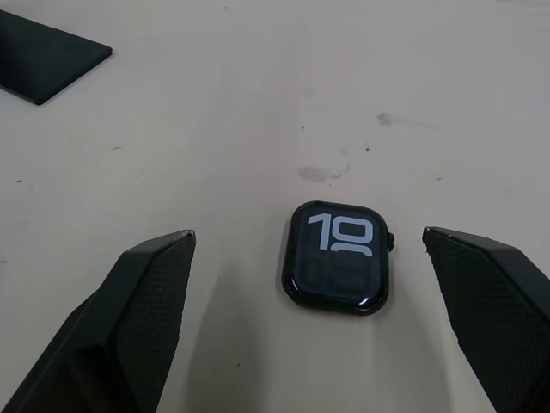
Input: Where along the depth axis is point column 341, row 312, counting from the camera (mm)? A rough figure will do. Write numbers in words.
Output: One hundred ten millimetres.
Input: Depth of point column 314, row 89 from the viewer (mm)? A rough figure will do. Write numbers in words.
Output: One hundred eighty millimetres.
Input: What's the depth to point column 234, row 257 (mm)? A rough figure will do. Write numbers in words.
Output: One hundred twenty-one millimetres.
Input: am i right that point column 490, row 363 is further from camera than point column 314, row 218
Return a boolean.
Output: False
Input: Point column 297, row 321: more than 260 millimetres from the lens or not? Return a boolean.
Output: False
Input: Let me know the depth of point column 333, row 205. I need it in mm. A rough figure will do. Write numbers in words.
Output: One hundred twenty-seven millimetres.
